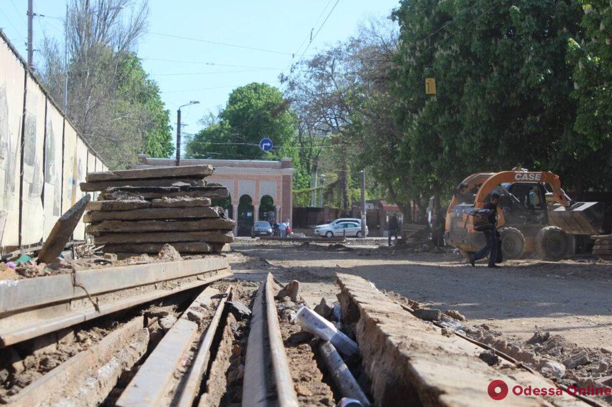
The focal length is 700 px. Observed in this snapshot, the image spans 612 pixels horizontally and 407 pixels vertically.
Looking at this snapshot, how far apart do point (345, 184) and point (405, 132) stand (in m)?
36.4

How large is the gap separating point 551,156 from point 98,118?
26.7 meters

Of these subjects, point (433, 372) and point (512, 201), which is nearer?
point (433, 372)

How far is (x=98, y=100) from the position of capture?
40.0 m

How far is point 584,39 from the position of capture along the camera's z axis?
2091cm

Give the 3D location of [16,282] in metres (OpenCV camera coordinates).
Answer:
(-1.54, 0.42, 3.71)

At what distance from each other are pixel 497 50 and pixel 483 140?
3.09 meters

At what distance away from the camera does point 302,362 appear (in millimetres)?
5210

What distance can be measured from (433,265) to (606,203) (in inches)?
323

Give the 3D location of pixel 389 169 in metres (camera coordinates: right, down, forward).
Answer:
(3.88, -1.60, 32.30)

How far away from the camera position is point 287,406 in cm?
344

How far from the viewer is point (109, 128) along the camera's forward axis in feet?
134

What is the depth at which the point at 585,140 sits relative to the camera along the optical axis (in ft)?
69.4

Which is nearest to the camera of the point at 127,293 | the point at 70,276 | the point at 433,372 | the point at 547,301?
the point at 433,372

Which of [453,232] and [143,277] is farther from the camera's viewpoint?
[453,232]

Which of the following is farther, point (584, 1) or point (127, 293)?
point (584, 1)

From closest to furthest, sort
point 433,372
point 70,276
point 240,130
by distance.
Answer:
point 433,372, point 70,276, point 240,130

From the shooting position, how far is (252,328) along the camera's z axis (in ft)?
21.8

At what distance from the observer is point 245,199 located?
213 ft

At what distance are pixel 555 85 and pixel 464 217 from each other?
5.24 m

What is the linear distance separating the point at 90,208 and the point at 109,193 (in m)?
0.38

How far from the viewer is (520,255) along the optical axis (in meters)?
20.9

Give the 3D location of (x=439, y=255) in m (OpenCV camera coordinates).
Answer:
(5.16, 2.03, 26.95)
